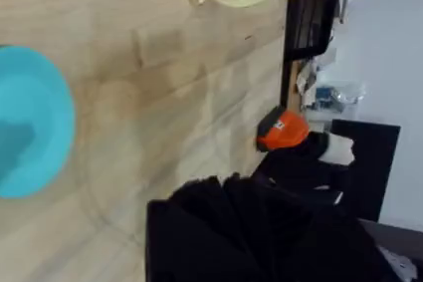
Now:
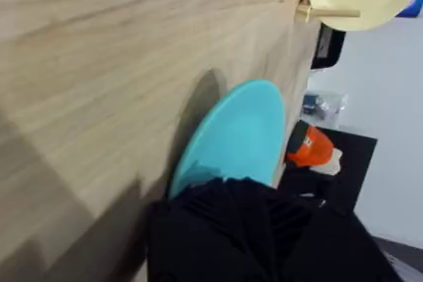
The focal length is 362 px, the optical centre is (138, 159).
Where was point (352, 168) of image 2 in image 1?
[374, 158]
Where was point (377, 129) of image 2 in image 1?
[401, 116]
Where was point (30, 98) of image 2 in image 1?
out of view
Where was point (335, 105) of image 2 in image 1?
[353, 95]
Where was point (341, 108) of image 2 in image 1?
[360, 97]
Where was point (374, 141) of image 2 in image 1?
[397, 128]
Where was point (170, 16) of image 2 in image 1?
out of view
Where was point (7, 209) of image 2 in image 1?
out of view
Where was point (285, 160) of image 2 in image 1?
[257, 146]
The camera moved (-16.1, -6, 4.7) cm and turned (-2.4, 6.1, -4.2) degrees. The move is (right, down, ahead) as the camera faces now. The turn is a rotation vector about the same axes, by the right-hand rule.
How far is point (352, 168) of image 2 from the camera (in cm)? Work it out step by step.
Same point in image 1: (374, 158)
Lens distortion: small
With the camera's turn undone = (374, 158) rotated by (2.4, -6.1, 4.2) degrees = (323, 158)
Shift in x = 323 - 352 = -29 px
Pixels from centre = 323 - 138 = 185 px
Depth = (focal length * move right - pixels from centre * move ahead) / shift = (362 * (-16.1) - 185 * 4.7) / (-29) = (-5828.2 - 869.5) / (-29) = -6697.7 / (-29) = 231.0 cm
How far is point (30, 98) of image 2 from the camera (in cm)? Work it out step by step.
Same point in image 1: out of view, so can't triangulate
Estimated depth ~ 8.1 cm
